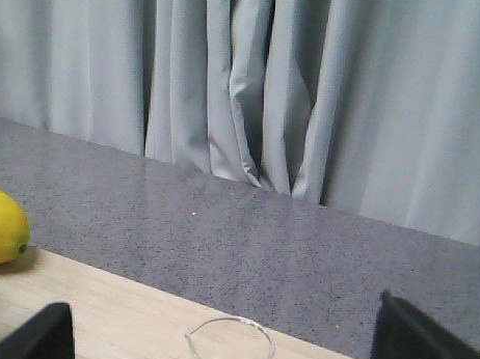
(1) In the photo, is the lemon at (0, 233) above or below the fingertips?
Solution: Above.
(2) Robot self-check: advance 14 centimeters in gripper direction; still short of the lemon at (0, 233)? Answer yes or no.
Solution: Yes.
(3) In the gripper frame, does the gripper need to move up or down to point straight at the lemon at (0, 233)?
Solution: Down.
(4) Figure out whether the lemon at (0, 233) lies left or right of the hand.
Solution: Left.
